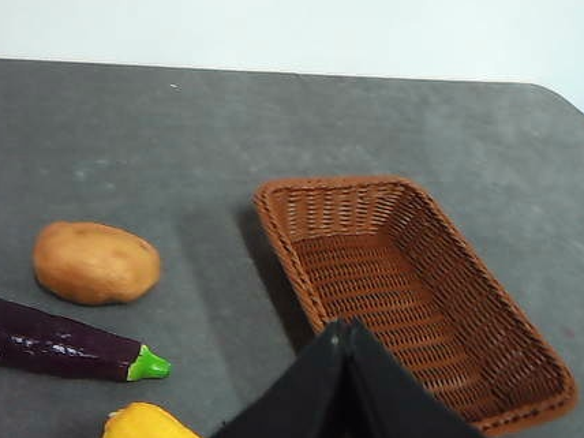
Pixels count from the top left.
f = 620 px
### From the camera's perspective, does the hand sit right or left of the corn at pixel (141, 433)?
Right.

### camera fixed. does the brown potato at pixel (90, 262) move left or right to get centred horizontally?
Right.

### On the screen, to get to the brown potato at pixel (90, 262), which vertical direction does the corn at pixel (141, 433) need to take?
Up.

